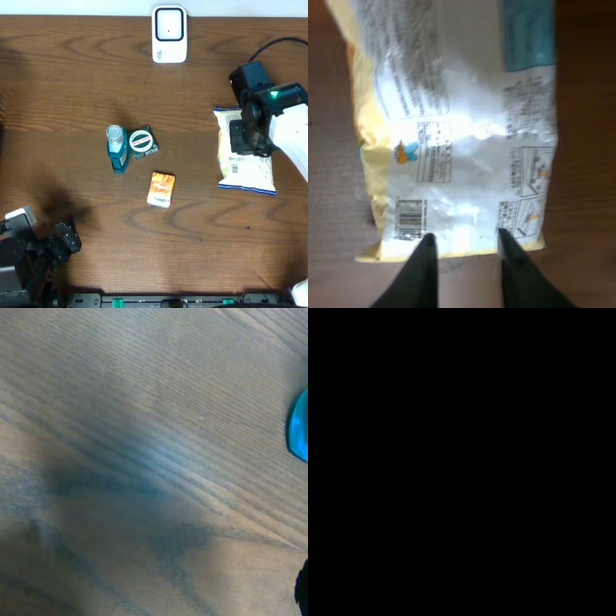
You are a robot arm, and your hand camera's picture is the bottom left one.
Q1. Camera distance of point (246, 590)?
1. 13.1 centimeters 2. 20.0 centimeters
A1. 2.

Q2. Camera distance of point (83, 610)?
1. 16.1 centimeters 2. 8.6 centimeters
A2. 1.

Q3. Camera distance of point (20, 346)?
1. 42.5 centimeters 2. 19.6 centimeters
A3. 2.

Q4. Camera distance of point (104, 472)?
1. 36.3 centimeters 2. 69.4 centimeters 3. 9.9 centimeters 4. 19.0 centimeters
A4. 4.

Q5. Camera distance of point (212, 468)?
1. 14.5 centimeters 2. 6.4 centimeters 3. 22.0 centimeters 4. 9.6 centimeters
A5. 3.

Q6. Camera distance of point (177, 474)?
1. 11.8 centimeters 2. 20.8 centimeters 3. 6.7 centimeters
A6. 2.

